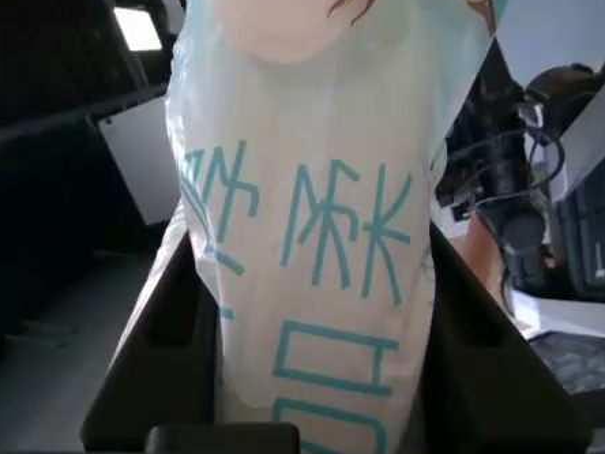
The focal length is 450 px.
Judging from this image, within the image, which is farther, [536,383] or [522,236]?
[522,236]

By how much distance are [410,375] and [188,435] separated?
0.04 meters

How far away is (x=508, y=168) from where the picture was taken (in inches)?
20.58

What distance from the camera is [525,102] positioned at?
500mm

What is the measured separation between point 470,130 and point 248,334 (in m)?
0.50

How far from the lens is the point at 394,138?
0.265 feet

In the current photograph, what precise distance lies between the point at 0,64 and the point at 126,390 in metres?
3.86

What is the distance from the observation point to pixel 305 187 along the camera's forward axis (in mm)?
78

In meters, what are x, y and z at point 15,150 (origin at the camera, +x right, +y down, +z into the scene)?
(-2.150, -0.571, 3.207)

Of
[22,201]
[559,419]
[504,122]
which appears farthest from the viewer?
[22,201]

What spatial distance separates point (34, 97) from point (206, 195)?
396.0 centimetres

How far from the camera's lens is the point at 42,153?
3444 mm

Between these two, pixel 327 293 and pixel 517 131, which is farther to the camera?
pixel 517 131

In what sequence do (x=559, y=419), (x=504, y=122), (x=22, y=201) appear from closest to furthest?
(x=559, y=419)
(x=504, y=122)
(x=22, y=201)

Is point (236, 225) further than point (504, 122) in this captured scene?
No

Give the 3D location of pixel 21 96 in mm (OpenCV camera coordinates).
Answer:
(-2106, -979, 3205)

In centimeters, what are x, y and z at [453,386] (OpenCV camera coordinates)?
(2.5, 2.7, 7.6)

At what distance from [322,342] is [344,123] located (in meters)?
0.04

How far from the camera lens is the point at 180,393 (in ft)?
0.23

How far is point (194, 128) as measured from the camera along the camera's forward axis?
3.31 inches

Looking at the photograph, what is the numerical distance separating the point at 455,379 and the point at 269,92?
0.192ft

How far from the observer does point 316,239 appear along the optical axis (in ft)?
0.26

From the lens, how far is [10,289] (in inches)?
122.04
